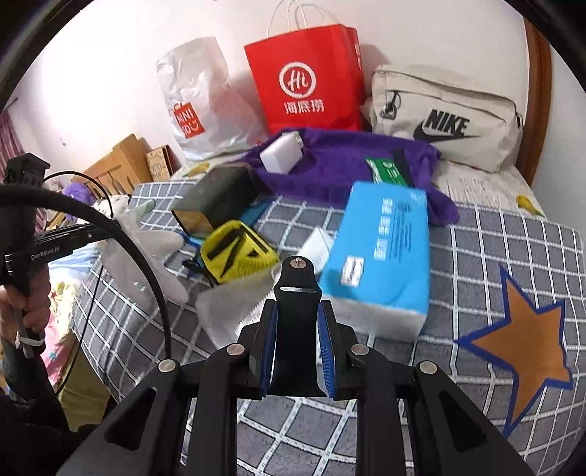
Question: Camera-wise, the spot at pixel column 283, row 73 or the spot at pixel column 428, row 86, which is closer?
Answer: the spot at pixel column 428, row 86

Question: What's the distance from my viewpoint to the spot at pixel column 239, row 430, in centimetres?
Answer: around 14.3 cm

Question: From the camera, how far is the spot at pixel column 148, row 290, in centimetres?
Answer: around 20.7 cm

Question: how far away is the spot at pixel column 355, row 133 from the camera in this shot
I need it in centimetres.
Answer: around 40.5 cm

Question: If I'm looking through this camera, how far away is the spot at pixel column 381, row 70, in centimetres?
Answer: around 32.4 cm

